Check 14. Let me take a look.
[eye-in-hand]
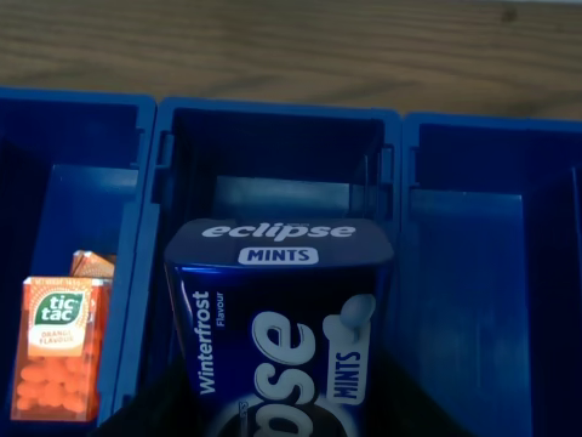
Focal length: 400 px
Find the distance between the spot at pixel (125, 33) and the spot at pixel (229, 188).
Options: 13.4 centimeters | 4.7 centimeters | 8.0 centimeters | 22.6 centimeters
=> 13.4 centimeters
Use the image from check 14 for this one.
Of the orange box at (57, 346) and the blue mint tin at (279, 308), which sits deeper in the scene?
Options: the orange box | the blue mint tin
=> the orange box
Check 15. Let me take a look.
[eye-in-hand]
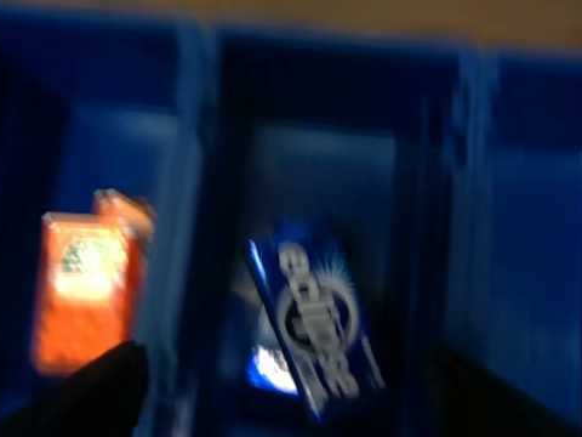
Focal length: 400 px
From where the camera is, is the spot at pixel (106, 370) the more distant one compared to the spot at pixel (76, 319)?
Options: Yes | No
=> No
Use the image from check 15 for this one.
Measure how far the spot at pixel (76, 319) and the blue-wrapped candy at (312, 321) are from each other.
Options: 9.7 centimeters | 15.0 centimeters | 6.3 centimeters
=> 9.7 centimeters
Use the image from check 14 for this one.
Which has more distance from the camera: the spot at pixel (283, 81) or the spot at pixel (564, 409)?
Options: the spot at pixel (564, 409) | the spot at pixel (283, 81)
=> the spot at pixel (283, 81)
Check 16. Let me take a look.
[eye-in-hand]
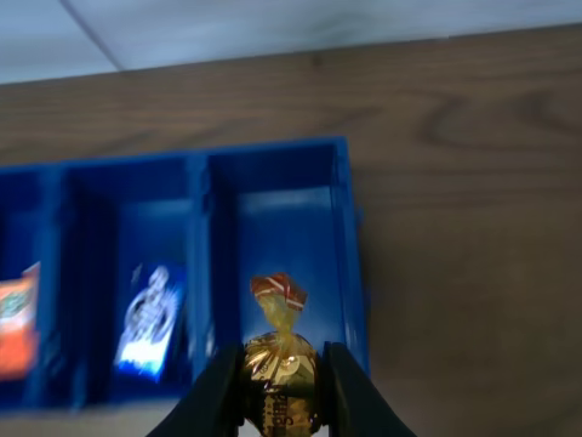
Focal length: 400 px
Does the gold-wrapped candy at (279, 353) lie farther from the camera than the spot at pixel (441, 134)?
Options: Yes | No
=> No
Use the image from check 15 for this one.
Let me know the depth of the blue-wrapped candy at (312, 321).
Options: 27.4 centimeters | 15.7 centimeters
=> 15.7 centimeters
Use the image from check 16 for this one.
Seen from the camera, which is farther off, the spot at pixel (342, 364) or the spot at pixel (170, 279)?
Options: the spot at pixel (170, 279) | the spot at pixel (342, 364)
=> the spot at pixel (170, 279)
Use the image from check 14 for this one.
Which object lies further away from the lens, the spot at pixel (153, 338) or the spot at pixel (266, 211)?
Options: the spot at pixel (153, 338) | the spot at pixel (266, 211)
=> the spot at pixel (266, 211)
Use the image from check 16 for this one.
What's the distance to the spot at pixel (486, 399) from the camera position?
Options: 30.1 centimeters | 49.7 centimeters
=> 30.1 centimeters
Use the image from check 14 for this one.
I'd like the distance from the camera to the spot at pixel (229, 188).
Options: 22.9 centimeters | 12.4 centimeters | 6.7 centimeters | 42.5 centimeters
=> 22.9 centimeters
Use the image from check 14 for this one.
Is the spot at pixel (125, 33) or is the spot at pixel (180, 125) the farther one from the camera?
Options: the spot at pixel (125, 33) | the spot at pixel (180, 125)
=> the spot at pixel (125, 33)
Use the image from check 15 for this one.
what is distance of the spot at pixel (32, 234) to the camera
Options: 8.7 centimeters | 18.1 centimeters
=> 18.1 centimeters
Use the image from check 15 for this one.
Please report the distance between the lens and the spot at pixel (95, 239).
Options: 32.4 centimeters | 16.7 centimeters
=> 16.7 centimeters
